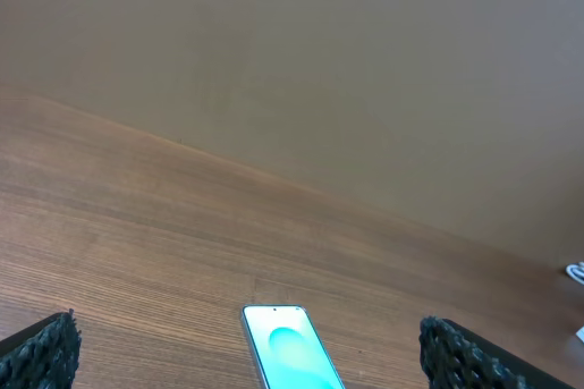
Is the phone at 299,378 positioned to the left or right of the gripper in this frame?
right
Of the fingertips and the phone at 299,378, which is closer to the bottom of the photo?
the phone at 299,378
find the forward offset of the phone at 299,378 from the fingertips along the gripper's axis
133 millimeters
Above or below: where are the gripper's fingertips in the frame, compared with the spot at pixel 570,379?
above
